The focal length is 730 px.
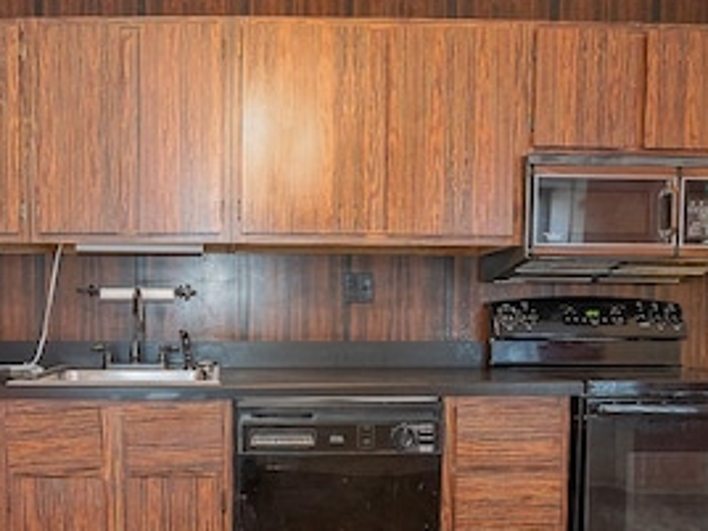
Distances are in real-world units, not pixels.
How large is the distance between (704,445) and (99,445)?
1.96m

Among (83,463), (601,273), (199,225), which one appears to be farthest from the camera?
(601,273)

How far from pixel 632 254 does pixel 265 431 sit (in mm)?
1496

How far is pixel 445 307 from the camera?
312 cm

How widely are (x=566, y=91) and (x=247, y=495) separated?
1825 millimetres

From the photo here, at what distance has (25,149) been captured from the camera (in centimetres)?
248

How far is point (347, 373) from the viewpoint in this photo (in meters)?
2.74

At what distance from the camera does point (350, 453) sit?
91.1 inches

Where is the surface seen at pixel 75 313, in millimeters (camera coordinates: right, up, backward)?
(-1139, -192, -2805)

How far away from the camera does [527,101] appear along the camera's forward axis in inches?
112

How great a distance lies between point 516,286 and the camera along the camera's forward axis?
3204 millimetres

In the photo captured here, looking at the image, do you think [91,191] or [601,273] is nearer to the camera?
[91,191]

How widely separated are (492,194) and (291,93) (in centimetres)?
81

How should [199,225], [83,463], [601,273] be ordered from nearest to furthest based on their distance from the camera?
[83,463]
[199,225]
[601,273]

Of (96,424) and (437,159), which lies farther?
(437,159)

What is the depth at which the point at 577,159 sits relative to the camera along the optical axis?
285cm

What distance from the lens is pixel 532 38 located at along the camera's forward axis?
287 cm

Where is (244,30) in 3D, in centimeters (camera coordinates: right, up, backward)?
(-41, 82, -265)

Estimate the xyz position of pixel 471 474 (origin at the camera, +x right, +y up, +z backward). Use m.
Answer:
(0.37, -0.69, -2.41)

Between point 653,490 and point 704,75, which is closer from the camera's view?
point 653,490

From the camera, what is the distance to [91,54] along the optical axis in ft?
8.33

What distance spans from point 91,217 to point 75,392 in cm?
67

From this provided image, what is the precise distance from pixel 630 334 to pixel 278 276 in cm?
143
